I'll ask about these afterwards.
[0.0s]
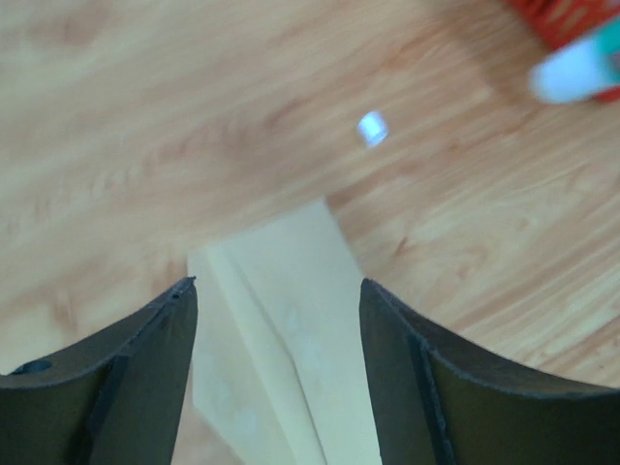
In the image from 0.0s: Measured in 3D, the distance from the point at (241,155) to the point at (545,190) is 0.274 m.
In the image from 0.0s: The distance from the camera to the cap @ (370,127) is 0.377 m.
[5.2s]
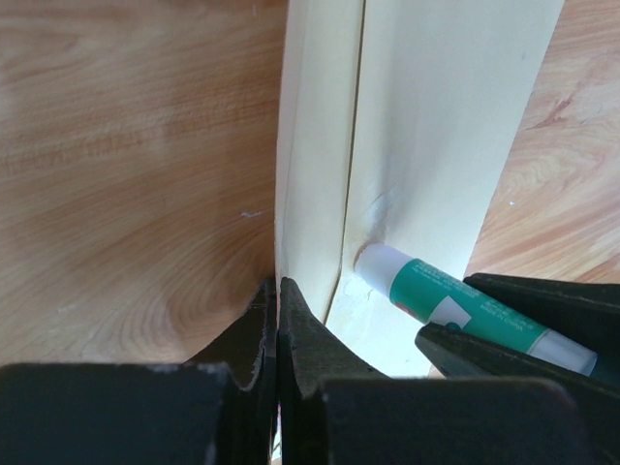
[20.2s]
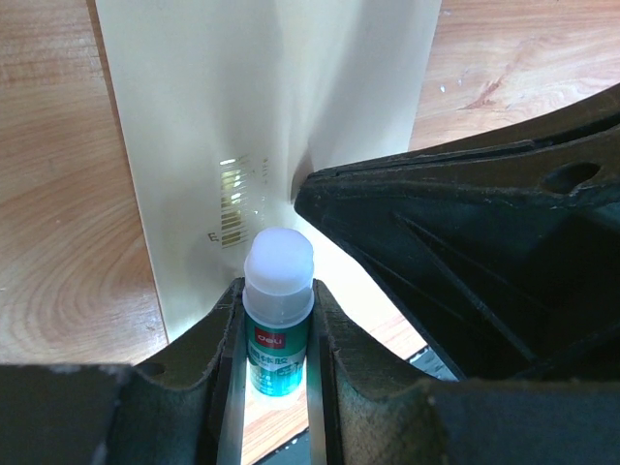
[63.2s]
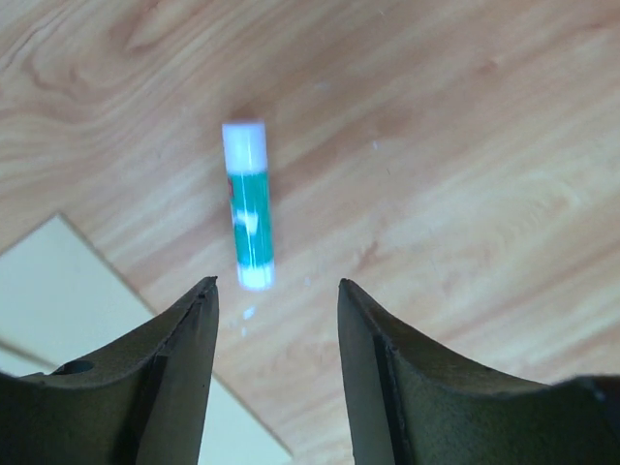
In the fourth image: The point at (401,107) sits 0.208 m from the camera.
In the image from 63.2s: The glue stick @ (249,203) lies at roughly 0.198 m from the camera.
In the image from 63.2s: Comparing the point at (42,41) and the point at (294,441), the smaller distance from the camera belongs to the point at (42,41).
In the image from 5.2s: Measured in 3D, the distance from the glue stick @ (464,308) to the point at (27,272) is 0.126 m.
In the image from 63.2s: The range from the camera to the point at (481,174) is 0.228 m.
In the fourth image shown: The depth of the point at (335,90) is 0.201 m.
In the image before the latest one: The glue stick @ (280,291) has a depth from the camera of 0.099 m.
